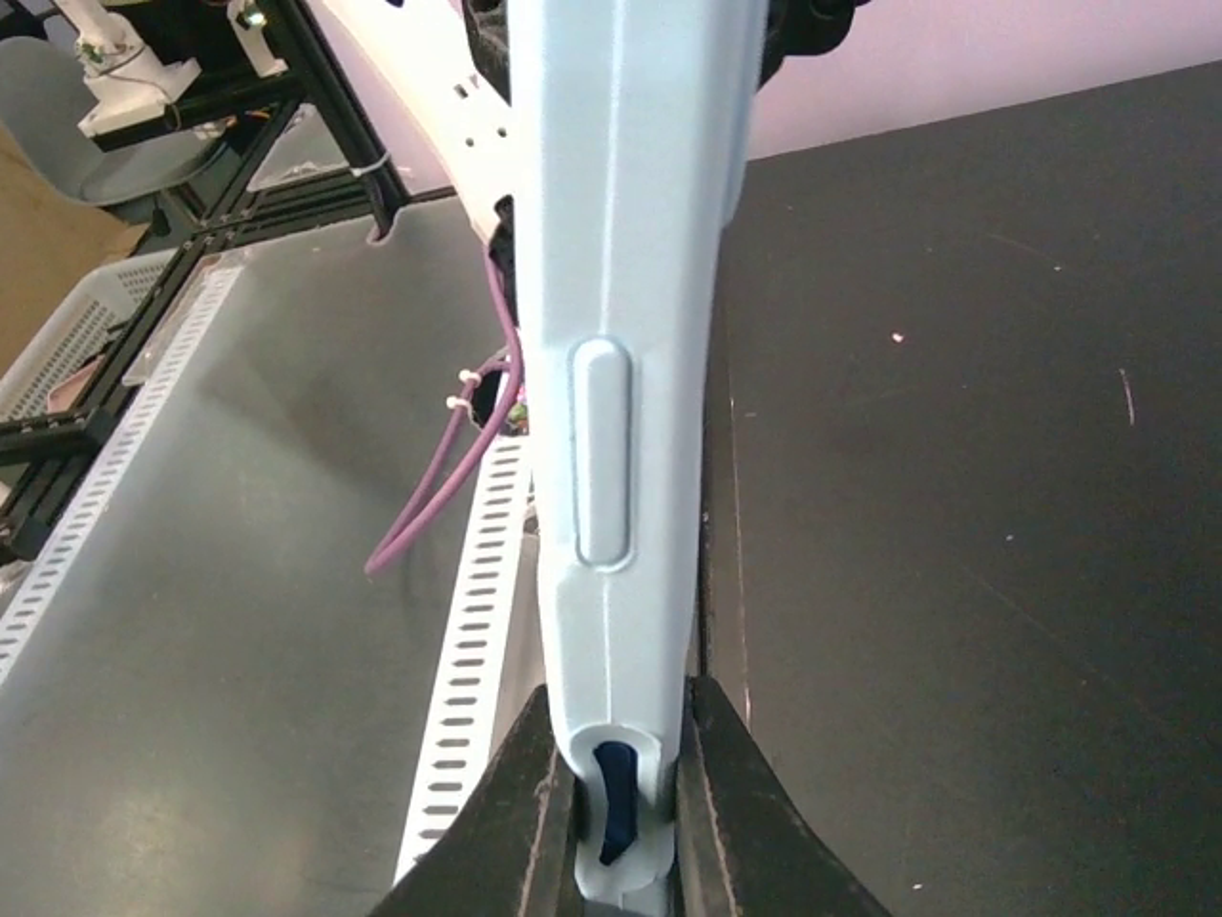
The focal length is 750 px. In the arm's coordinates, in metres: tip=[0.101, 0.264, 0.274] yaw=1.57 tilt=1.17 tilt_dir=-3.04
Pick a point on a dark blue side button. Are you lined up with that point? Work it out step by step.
Dark blue side button: pixel (617, 759)
Where the gripper would land if lowered vertically: (625, 721)
Error right in the image ~ 0.004 m
Error up in the image ~ -0.012 m
Image right, in the arm's axes = (cos(yaw), sin(yaw)) = (cos(1.57), sin(1.57)) = (0.001, 1.000)
Image up, in the arm's axes = (-sin(yaw), cos(yaw)) = (-1.000, 0.001)
Move = error right * image right + error up * image up = 0.004 * (0.001, 1.000) + (-0.012) * (-1.000, 0.001) = (0.012, 0.004) m
New position = tip + move = (0.101, 0.264) + (0.012, 0.004) = (0.113, 0.268) m
Length of the move = sqrt(0.012**2 + 0.004**2) = 0.013 m
Lined up (within 0.02 m)? 0.013 < 0.02, so yes
